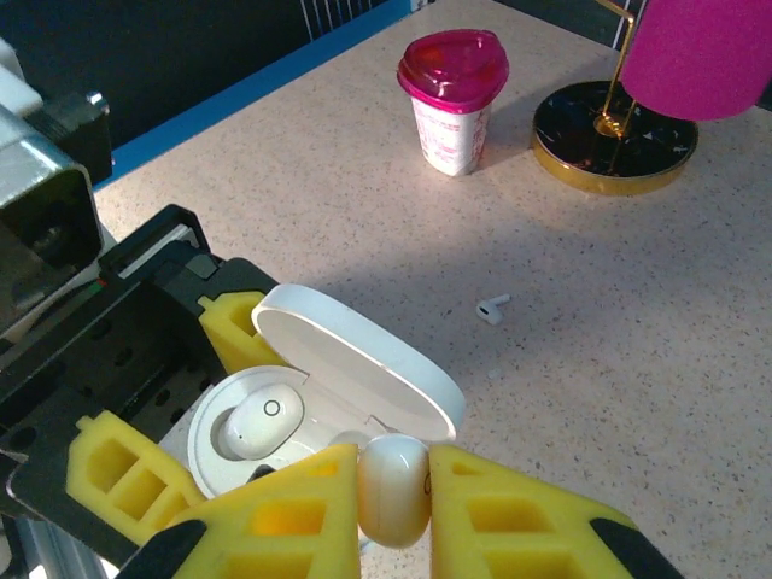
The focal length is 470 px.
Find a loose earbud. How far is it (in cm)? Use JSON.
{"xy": [491, 309], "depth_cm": 38.0}
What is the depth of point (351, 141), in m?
0.533
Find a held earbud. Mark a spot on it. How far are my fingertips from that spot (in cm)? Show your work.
Where the fingertips would meet: at (394, 469), depth ≈ 9.3 cm
Held earbud: at (393, 489), depth ≈ 8.3 cm
Ahead = object depth - fingertip depth = 8.3 - 9.3 = -1.0 cm
Right of the fingertips ≈ 0.0 cm
Down from the fingertips ≈ 0.0 cm
Distance = sqrt(ahead^2 + right^2 + down^2) = sqrt((-1.0)^2 + 0.0^2 + 0.0^2) = 1.0 cm
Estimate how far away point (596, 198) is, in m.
0.445
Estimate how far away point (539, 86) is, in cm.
54.8
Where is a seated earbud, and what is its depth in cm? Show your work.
Pixel: (263, 422)
Edges: (228, 456), (295, 390)
Size in pixels = sqrt((295 - 228)^2 + (456 - 390)^2) = 94 px
Physical size ≈ 2.4 cm
Distance from the camera = focal length * physical size / size in pixels = 470 * 2.4 / 94 = 12.0 cm
